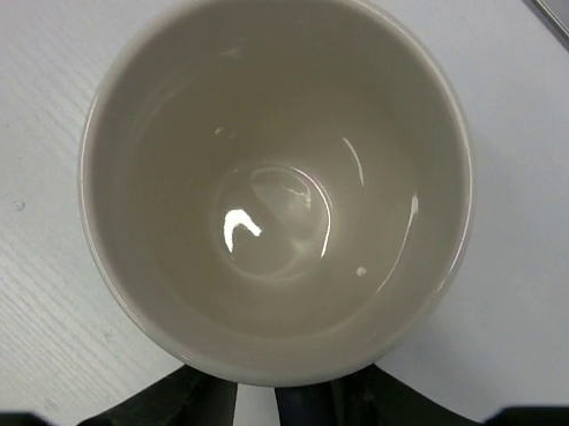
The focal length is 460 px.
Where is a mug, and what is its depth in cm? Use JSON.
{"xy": [277, 178], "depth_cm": 14.7}
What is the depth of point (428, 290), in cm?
9.0
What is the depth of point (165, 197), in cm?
11.3
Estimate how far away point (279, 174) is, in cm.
14.7
